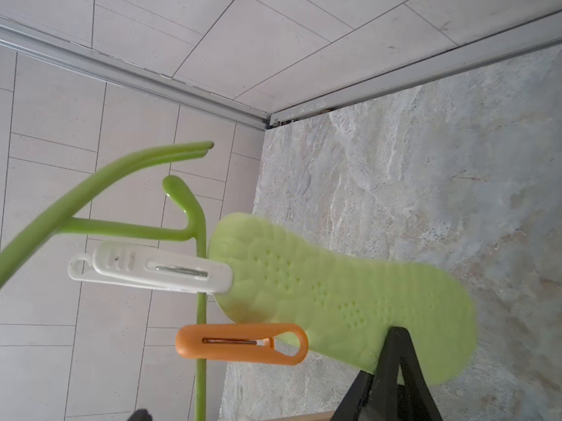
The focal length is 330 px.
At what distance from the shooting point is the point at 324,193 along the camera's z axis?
0.50 m

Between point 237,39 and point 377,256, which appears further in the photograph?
point 237,39

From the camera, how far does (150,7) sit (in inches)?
15.44

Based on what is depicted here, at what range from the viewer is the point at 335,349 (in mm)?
186

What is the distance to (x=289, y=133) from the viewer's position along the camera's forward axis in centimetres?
61.0

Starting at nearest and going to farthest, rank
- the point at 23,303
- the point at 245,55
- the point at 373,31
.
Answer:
the point at 373,31
the point at 245,55
the point at 23,303

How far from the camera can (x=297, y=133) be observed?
0.59 metres

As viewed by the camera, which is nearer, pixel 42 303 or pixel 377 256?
pixel 377 256

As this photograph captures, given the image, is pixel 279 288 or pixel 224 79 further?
pixel 224 79

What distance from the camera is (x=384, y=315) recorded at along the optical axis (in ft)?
0.67

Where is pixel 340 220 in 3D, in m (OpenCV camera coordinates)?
(0.080, 0.016, 0.460)

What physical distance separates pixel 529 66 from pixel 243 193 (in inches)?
20.50

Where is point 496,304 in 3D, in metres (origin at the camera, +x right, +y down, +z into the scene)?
(0.179, 0.075, 0.287)

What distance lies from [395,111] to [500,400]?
0.29m

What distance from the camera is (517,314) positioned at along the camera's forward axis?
0.27 m

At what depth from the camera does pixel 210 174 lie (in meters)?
0.68

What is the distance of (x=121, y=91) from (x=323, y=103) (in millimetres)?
365

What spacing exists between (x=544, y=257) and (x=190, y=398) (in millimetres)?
700

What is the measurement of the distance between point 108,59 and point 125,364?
544mm

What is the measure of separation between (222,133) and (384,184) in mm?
394

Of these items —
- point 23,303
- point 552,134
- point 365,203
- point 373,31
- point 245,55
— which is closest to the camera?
point 552,134

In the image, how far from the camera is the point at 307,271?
7.19 inches

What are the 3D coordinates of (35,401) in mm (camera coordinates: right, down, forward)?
(-469, 339, 548)
